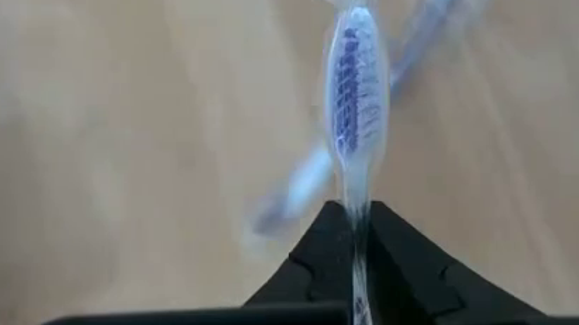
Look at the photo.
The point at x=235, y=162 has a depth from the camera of 18.7 centimeters.
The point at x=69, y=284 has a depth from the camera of 22.0 centimeters.
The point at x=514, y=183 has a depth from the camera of 15.2 centimeters.
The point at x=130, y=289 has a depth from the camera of 20.9 centimeters.
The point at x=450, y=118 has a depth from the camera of 15.8 centimeters.
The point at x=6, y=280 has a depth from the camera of 23.3 centimeters.
